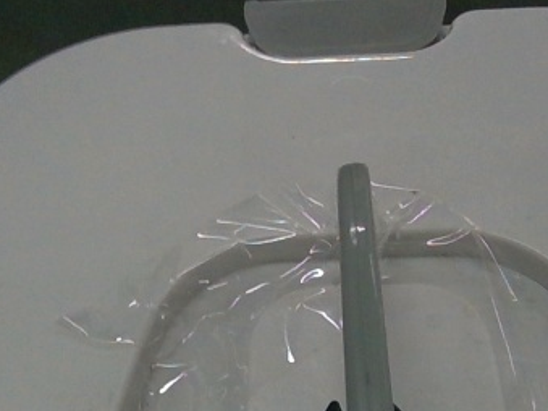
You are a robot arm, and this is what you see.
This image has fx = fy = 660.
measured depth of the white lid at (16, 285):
15.5 cm
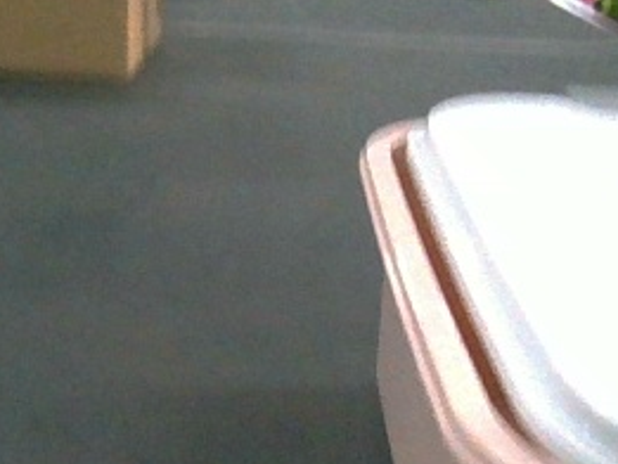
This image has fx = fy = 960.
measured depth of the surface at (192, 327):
61.5 cm
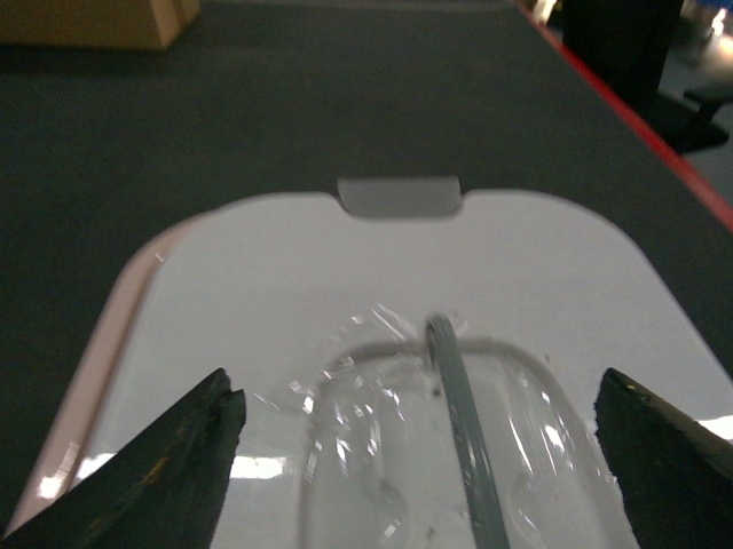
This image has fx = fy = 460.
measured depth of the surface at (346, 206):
24.3 cm
